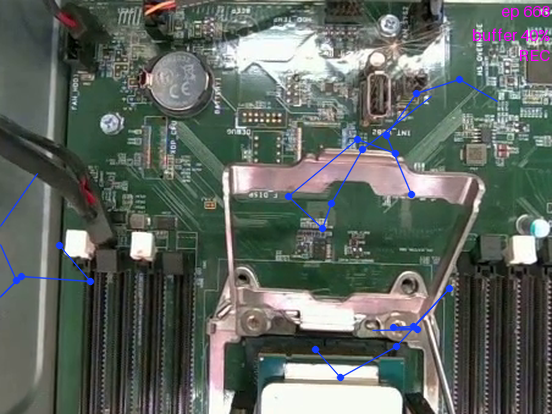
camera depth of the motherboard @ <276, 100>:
6.5 inches
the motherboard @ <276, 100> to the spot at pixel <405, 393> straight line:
4.1 inches
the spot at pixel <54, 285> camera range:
6.5 inches
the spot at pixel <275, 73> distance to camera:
6.5 inches
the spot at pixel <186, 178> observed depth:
6.5 inches
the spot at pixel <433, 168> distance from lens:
6.5 inches
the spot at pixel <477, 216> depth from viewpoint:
6.4 inches
